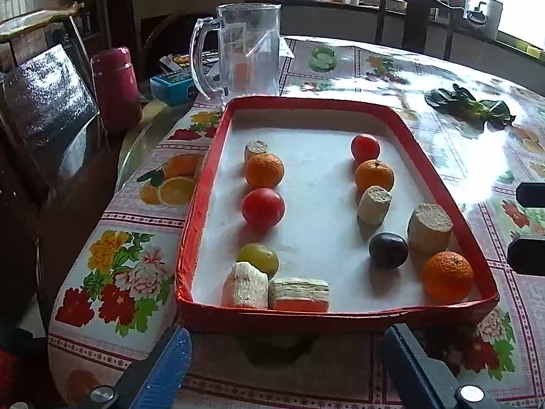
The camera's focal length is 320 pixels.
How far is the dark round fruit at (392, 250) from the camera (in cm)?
22.4
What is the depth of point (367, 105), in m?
0.373
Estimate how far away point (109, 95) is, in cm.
39.7
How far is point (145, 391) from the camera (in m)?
0.075
